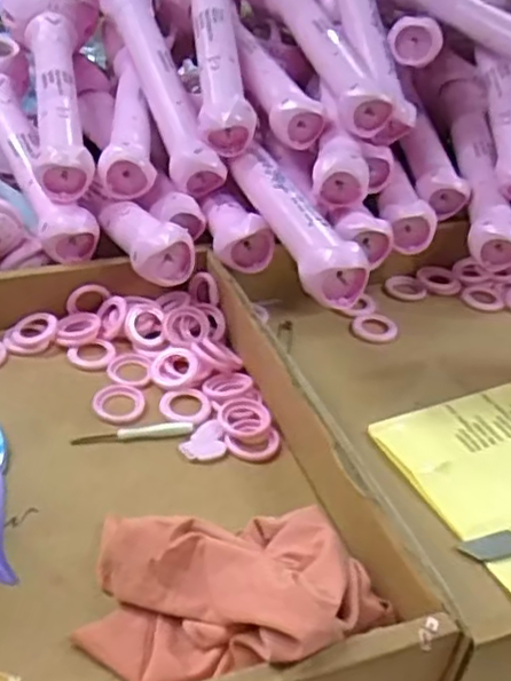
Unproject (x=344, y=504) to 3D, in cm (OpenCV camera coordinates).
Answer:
(5.2, 9.7, 46.7)

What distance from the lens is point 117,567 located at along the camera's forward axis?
0.425 m

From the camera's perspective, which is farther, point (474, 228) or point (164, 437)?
point (474, 228)

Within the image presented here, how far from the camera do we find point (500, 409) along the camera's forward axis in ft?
1.936

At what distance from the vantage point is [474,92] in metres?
0.841

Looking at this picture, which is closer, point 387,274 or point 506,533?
point 506,533

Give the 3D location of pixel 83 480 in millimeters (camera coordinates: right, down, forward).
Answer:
(-113, 91, 496)

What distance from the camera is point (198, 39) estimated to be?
684 millimetres

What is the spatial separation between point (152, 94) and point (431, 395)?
36.2 centimetres

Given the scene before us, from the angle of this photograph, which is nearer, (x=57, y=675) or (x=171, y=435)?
(x=57, y=675)

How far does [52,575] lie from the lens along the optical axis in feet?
1.444

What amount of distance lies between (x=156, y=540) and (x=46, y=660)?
81mm

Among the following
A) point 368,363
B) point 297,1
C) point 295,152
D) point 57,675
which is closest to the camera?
point 57,675

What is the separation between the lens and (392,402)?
58.3 cm

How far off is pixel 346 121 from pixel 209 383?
0.832ft

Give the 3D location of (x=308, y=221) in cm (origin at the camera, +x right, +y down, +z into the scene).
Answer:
(4.0, -8.9, 56.5)

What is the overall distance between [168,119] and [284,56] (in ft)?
0.622

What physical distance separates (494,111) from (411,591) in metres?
0.485

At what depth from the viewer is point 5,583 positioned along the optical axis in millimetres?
432

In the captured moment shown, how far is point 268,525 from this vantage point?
443mm

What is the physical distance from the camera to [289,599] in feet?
1.174

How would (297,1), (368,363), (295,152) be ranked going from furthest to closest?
(297,1), (295,152), (368,363)

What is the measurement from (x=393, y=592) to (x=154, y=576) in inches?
5.10
